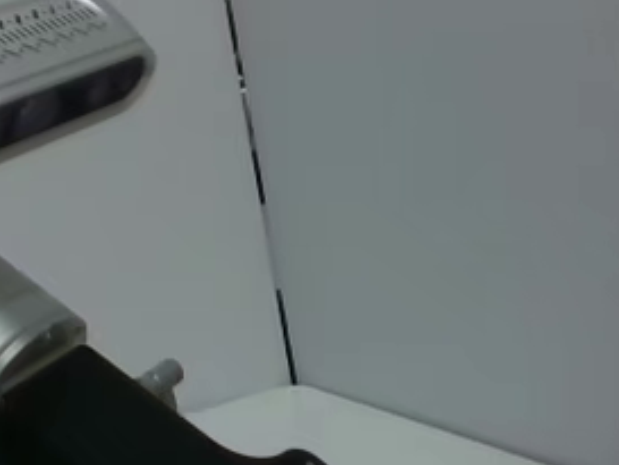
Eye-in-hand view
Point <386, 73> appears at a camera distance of 878 mm.
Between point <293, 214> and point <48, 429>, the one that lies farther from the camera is point <293, 214>.
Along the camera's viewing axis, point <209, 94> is 1029 mm out.
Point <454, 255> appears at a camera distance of 859 mm.
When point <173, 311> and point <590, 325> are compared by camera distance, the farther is point <173, 311>.
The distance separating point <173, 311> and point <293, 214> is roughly 118 mm.
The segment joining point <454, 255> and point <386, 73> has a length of 123 mm.
